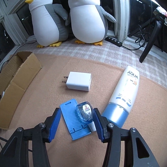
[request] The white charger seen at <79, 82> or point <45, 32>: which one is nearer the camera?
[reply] The white charger seen at <79, 82>.
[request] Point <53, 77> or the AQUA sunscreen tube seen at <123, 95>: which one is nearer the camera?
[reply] The AQUA sunscreen tube seen at <123, 95>.
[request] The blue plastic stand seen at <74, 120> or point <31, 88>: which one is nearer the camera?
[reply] The blue plastic stand seen at <74, 120>.
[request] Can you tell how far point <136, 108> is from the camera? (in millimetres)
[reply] It's 134 mm away.
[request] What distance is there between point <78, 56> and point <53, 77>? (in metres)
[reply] approx 0.103 m
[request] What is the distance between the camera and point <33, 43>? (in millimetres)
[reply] Depth: 391 mm.
